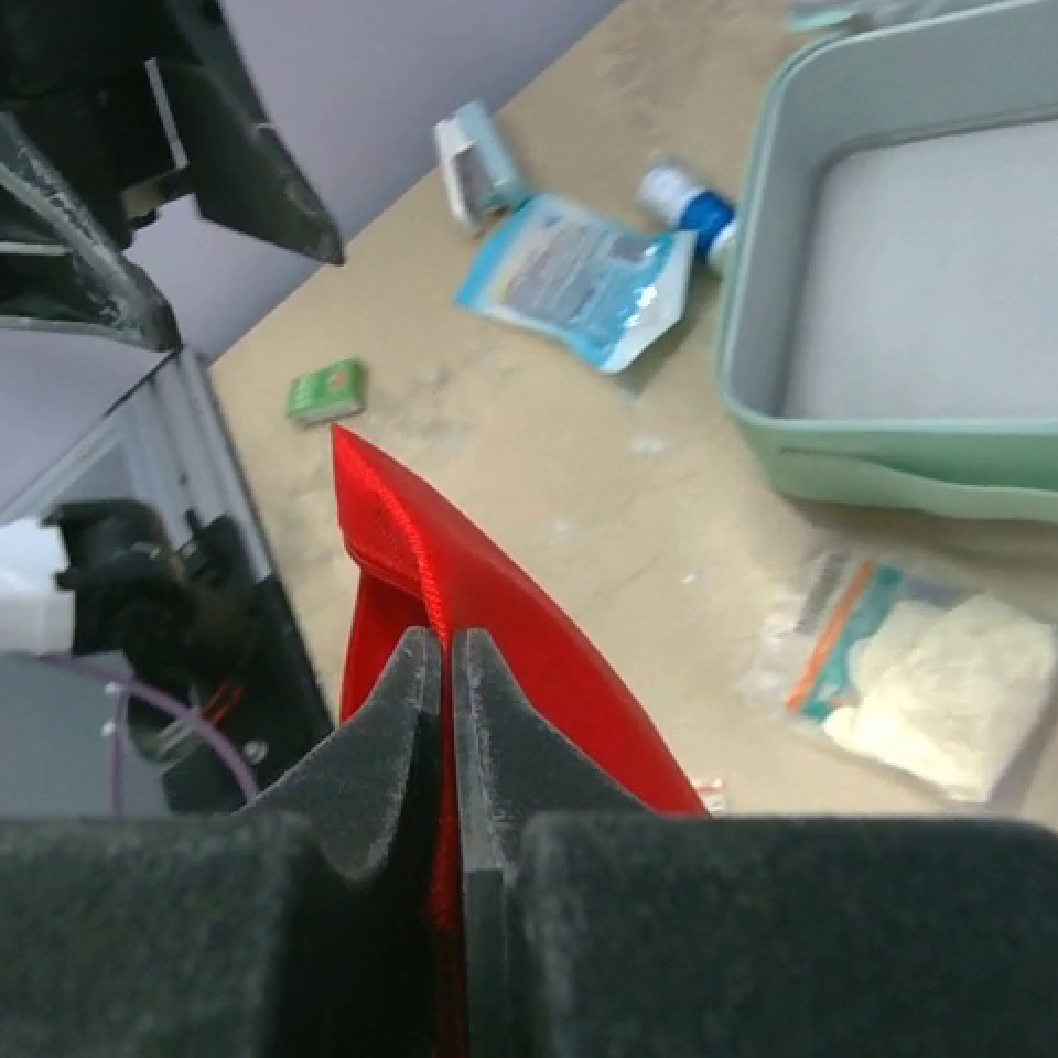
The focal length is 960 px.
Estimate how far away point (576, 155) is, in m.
0.654
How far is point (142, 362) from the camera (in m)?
0.808
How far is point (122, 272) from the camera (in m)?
0.233
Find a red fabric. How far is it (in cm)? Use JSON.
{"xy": [444, 583], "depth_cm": 15.7}
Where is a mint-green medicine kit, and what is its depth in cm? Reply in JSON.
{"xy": [1048, 325], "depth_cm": 44.5}
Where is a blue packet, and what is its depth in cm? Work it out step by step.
Location: (574, 276)
Edge pixels: (554, 337), (609, 219)
Span in pixels = √((609 − 554)² + (337 − 219)²) = 130 px
Physical span ≈ 8.1 cm
Depth = focal length × physical span / span in pixels = 960 × 8.1 / 130 = 59.8 cm
